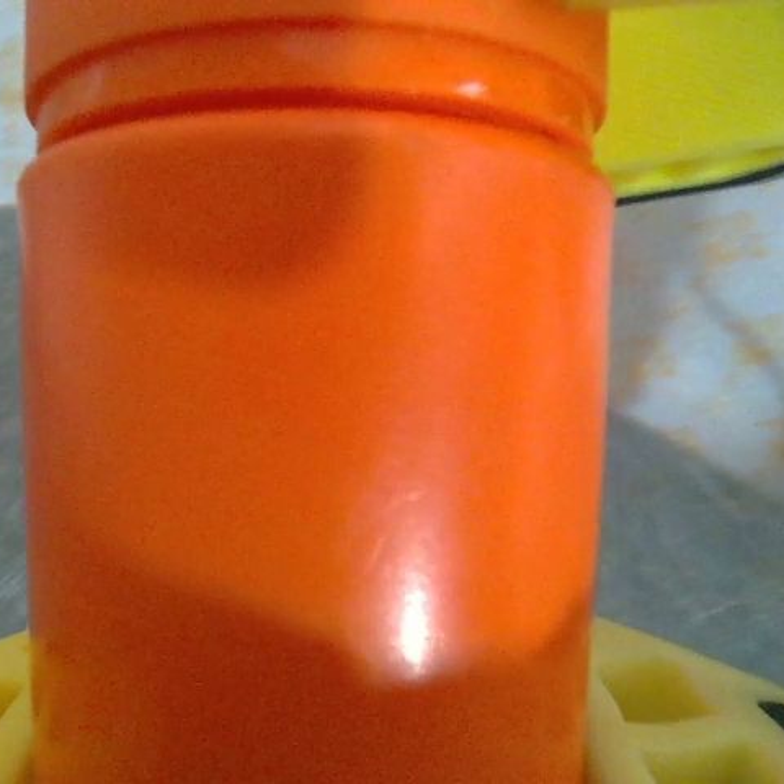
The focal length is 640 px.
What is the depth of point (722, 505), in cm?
49.5
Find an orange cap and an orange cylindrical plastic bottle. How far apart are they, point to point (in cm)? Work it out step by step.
Orange cap: pixel (108, 61), depth ≈ 5.1 cm
Orange cylindrical plastic bottle: pixel (316, 219), depth ≈ 4.7 cm
Difference across the image ≈ 2.2 cm
Depth difference = 5.1 − 4.7 = 0.4 cm
Straight-line distance = √(difference across the image² + depth difference²) = √(2.2² + 0.4²) = 2.2 cm
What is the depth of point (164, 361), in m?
0.05
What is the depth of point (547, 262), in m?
0.05
